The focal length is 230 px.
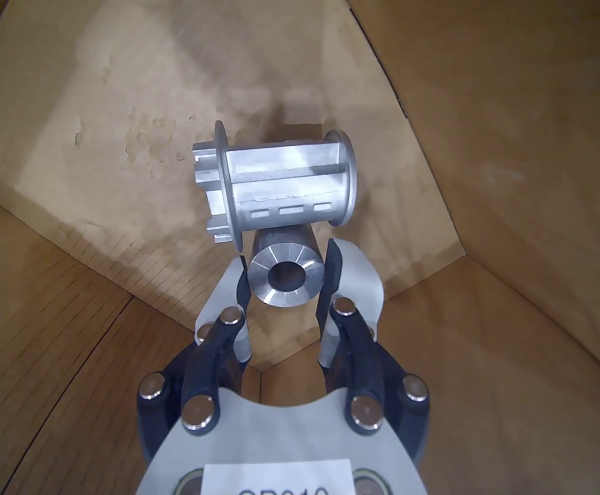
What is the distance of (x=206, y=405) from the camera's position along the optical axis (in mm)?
63

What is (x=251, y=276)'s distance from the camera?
0.336 ft

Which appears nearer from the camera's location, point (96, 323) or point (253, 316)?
point (96, 323)

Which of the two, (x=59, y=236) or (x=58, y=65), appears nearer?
(x=58, y=65)

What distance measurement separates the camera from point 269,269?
101mm

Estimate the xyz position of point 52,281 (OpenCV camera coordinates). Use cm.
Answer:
(-14.8, 1.8, 13.6)

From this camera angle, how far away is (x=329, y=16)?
0.103m

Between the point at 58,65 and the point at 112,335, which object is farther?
the point at 112,335

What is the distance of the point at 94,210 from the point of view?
14.1 cm

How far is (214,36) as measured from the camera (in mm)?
104

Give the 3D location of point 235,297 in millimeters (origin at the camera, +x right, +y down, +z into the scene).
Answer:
(-22, 19, 93)

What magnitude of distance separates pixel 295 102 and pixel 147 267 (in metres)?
0.150

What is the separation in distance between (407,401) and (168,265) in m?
0.163

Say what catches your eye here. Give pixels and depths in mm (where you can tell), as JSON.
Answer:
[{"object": "ribbed metal spool", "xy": [281, 182]}, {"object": "short metal cylinder", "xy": [286, 278]}, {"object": "cardboard box", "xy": [117, 93], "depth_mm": 112}]

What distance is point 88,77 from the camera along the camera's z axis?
0.348 ft

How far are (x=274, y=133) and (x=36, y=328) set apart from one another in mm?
170

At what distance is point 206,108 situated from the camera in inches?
4.75

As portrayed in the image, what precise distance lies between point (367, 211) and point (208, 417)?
0.147m
